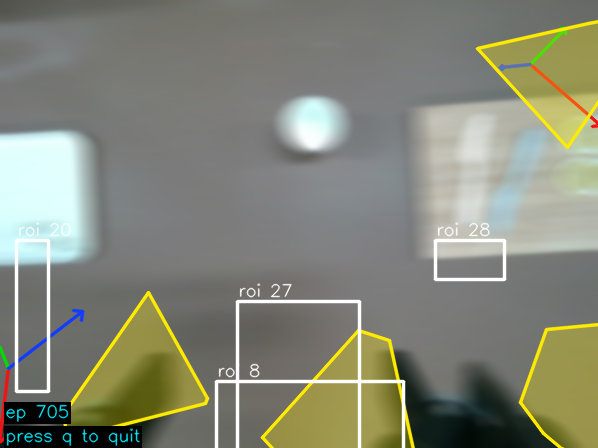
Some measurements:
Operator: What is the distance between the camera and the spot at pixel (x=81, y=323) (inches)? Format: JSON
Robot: {"value_in": 24.2}
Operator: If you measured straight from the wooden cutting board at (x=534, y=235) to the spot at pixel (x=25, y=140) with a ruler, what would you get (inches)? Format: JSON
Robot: {"value_in": 33.2}
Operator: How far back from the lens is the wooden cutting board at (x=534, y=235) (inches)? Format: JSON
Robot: {"value_in": 21.8}
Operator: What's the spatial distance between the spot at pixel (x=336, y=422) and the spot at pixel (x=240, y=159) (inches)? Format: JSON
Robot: {"value_in": 18.2}
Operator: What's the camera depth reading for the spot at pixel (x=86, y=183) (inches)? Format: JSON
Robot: {"value_in": 23.8}
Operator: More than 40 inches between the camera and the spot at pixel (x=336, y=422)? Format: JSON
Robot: {"value": false}
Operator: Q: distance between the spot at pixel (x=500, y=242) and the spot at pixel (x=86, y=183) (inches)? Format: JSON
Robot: {"value_in": 26.7}
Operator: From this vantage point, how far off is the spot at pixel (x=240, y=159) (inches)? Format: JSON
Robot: {"value_in": 23.4}
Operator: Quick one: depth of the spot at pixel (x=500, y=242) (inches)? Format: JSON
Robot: {"value_in": 22.0}
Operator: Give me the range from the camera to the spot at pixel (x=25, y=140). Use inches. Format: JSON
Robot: {"value_in": 23.9}
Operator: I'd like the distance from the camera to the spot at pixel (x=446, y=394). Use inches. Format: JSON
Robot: {"value_in": 22.8}
